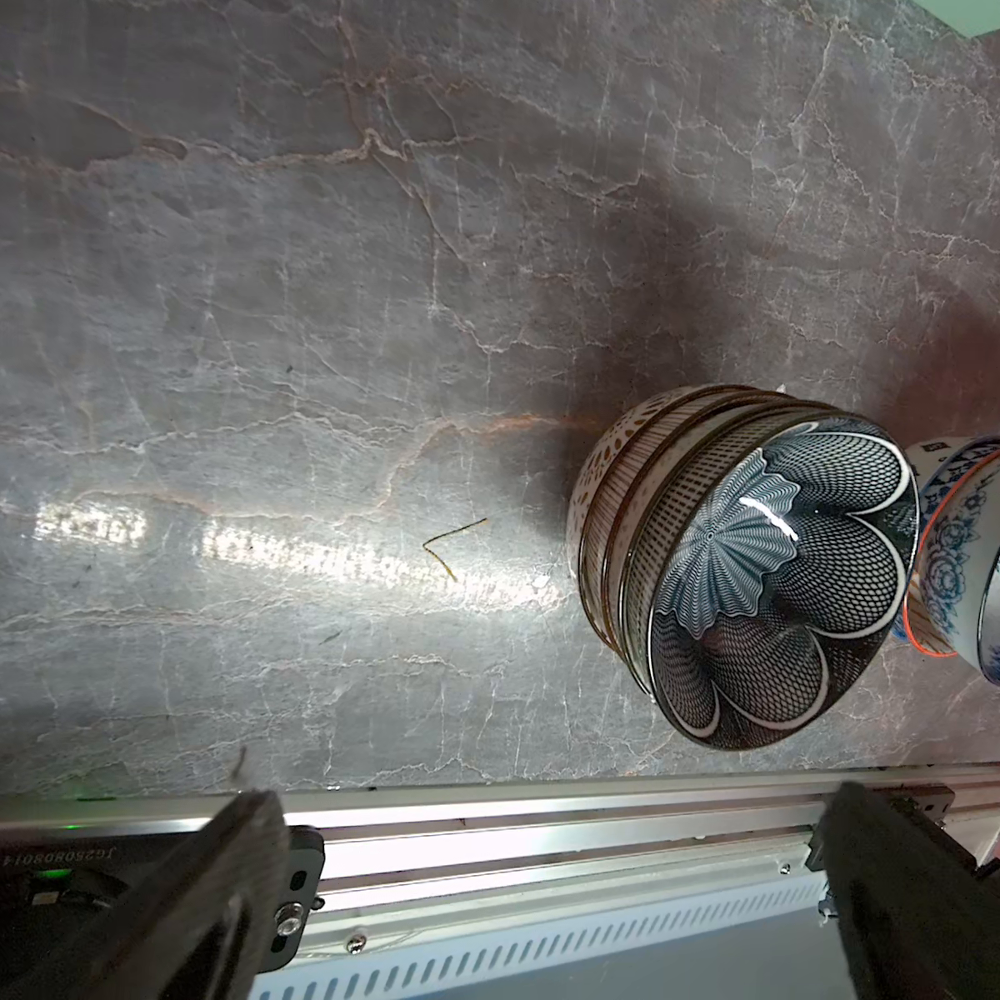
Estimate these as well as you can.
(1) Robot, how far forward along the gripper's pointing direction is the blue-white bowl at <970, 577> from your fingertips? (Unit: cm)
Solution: 15.4 cm
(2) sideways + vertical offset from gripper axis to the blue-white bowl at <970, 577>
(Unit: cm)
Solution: right 19.5 cm, down 6.1 cm
